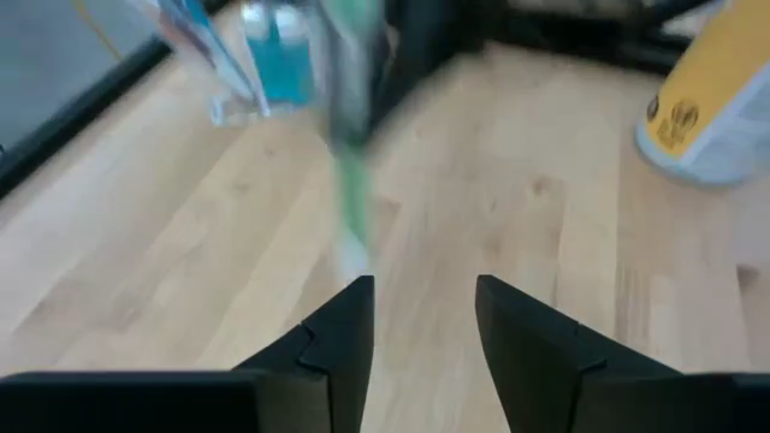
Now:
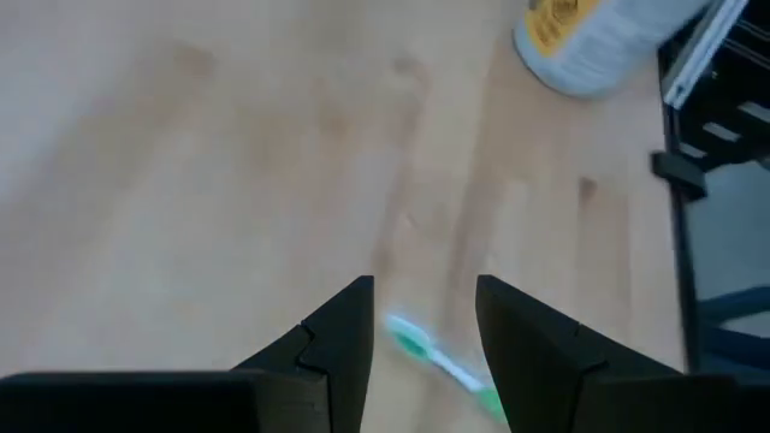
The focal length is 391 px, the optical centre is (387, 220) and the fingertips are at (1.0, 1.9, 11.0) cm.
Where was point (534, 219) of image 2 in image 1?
[691, 312]
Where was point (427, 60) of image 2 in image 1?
[561, 175]
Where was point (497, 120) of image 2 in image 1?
[634, 220]
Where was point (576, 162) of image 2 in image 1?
[727, 251]
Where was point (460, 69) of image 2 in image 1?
[590, 178]
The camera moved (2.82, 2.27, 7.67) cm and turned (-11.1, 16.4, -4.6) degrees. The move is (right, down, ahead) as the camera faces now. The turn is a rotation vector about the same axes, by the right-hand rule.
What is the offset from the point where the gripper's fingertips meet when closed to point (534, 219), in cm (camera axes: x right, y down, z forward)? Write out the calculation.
Same point in image 1: (691, 312)
Lens distortion: small, but the shift is too small to rely on once the turn is undone
Depth ≈ 28.3 cm
Right of the camera = (x − centre x) × depth / focal length = (534 − 387) × 28.3 / 391 = 10.6 cm
Down from the camera = (y − centre y) × depth / focal length = (219 − 220) × 28.3 / 391 = -0.1 cm
From the fingertips = (right, down, depth) − fingertips = (10.6, -0.1, 28.3) − (1.0, 1.9, 11.0) = (9.6, -2.0, 17.3) cm
Between the fingers? no
